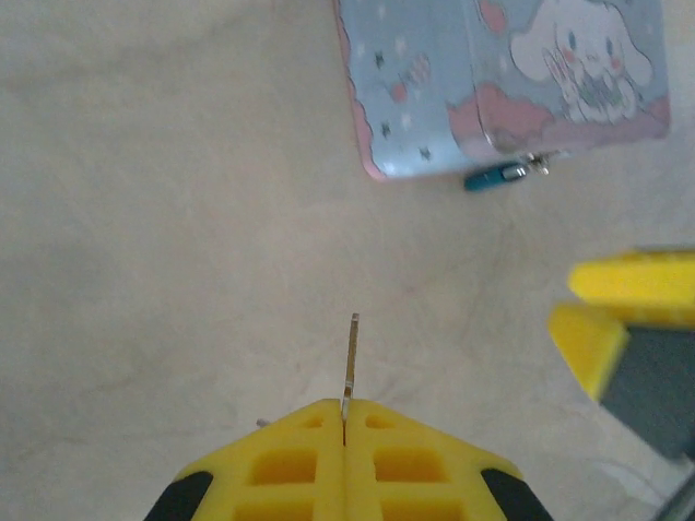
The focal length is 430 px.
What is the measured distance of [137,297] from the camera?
0.15m

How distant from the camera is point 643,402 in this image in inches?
6.42

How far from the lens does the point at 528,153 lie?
170mm

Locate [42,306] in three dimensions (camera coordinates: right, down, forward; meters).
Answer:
(-0.101, 0.015, 0.139)

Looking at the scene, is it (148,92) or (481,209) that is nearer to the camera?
(148,92)

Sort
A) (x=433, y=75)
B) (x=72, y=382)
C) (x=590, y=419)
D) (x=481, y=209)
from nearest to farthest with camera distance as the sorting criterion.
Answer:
(x=72, y=382), (x=433, y=75), (x=481, y=209), (x=590, y=419)

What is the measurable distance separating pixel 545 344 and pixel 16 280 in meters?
0.30

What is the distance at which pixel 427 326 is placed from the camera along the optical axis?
237 mm

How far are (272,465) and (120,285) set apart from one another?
0.11 metres

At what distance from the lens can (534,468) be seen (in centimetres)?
28.9

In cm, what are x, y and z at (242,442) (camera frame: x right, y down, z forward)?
(-1.8, 3.1, 7.2)

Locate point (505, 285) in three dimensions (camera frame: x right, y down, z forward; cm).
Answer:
(10.2, 1.6, 27.7)

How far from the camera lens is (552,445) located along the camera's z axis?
0.30m

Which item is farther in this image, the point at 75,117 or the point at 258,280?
the point at 258,280

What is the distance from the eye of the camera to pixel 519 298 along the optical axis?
0.28 meters

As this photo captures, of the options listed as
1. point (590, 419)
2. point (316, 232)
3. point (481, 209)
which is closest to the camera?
point (316, 232)

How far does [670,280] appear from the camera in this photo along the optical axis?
190 millimetres

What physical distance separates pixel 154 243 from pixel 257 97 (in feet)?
0.25

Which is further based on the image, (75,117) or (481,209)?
(481,209)

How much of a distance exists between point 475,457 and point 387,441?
14 mm

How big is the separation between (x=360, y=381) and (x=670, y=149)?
430 millimetres

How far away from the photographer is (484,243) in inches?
10.48

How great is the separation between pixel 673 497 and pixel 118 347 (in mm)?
511
